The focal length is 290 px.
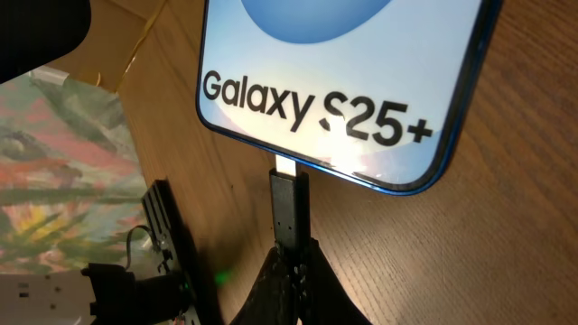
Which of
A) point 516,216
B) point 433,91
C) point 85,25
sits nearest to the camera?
point 433,91

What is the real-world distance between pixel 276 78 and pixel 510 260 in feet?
0.85

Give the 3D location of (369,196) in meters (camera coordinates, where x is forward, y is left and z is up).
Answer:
(0.309, -0.088, -0.037)

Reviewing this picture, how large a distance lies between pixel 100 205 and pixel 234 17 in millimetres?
1201

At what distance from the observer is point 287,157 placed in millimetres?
80

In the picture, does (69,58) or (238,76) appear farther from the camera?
(69,58)

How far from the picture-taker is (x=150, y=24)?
0.67 metres

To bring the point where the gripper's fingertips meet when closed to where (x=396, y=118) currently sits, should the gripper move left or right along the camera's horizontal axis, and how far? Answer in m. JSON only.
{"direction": "right", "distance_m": 0.025}

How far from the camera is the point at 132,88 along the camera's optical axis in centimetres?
68.5

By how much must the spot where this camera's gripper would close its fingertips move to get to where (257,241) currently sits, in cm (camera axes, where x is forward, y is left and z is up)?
(29.9, 3.8, -7.3)

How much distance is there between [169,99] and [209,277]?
0.35 metres

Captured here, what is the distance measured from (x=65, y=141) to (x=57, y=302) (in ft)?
2.19

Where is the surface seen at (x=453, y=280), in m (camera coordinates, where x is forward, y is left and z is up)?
(0.253, -0.146, -0.104)

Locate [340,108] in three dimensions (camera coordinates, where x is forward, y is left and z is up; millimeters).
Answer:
(71, -13, 13)

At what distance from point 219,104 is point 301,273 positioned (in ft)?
0.18

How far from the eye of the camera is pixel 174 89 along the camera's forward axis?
1.870 ft

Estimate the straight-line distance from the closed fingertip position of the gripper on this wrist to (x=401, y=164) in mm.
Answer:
52

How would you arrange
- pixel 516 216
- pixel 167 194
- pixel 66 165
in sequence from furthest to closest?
pixel 66 165, pixel 167 194, pixel 516 216

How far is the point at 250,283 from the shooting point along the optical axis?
0.39 m

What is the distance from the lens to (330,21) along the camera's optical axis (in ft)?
0.23

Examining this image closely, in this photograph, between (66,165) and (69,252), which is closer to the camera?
(66,165)

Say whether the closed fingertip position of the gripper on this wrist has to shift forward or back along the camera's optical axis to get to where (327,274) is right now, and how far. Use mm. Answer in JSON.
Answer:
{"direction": "back", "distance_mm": 25}

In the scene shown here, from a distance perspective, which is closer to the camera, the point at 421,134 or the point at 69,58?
the point at 421,134

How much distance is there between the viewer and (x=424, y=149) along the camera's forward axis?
0.206 ft

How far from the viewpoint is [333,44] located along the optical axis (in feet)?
0.23

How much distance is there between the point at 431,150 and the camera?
6.2cm
